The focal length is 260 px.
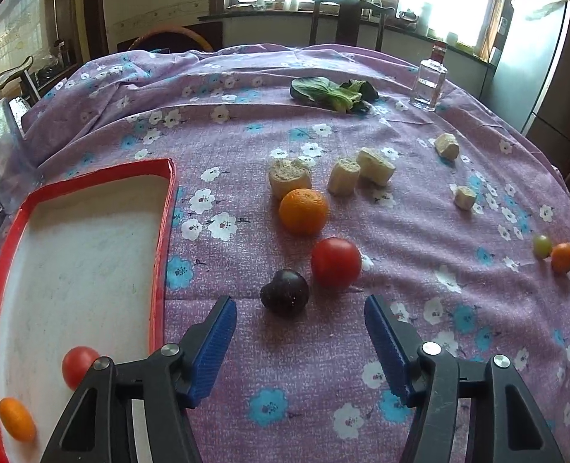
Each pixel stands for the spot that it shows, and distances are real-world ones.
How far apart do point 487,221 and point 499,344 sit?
137 millimetres

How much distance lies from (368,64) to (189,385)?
715 millimetres

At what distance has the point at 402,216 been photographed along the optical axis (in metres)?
0.203

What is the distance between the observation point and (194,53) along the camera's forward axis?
0.542 metres

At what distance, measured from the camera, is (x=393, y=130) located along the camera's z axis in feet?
0.982

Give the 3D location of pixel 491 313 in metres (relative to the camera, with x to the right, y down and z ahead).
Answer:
(0.157, 0.064, 0.140)

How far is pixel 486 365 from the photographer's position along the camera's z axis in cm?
5.8

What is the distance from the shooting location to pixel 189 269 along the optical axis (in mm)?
169

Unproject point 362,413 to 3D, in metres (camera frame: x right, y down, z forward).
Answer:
(0.043, 0.104, 0.113)

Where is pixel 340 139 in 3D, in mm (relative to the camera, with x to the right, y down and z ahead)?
(62, -105, 272)

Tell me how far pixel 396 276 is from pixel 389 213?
0.211 feet

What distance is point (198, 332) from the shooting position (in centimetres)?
8.5

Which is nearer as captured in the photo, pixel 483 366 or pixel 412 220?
pixel 483 366

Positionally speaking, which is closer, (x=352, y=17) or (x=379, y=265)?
(x=379, y=265)

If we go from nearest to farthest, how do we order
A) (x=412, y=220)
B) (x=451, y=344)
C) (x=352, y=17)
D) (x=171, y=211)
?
(x=451, y=344)
(x=171, y=211)
(x=412, y=220)
(x=352, y=17)

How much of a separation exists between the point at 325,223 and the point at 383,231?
50mm

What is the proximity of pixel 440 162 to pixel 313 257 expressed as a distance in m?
0.233

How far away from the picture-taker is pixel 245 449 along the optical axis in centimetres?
9.9

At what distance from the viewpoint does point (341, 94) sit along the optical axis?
318 mm

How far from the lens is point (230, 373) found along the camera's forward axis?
0.416ft

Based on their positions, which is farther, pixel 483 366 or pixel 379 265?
pixel 379 265

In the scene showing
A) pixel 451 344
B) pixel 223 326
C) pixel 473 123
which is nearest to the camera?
pixel 223 326

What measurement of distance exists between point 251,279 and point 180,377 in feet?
0.330
